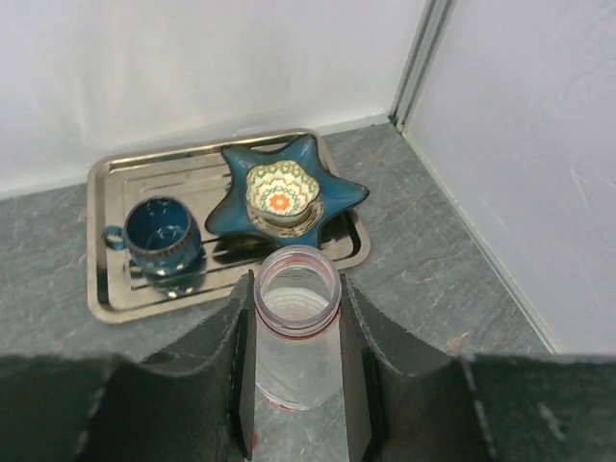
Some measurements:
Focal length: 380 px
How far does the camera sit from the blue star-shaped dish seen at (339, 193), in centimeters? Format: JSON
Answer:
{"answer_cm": 50.6}
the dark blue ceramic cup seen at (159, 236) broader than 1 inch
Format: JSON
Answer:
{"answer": true}
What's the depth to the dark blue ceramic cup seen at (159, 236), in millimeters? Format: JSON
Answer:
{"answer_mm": 475}
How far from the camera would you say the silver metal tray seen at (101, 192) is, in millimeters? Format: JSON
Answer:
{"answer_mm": 516}
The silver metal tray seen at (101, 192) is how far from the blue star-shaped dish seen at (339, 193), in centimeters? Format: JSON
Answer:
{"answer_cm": 32.7}
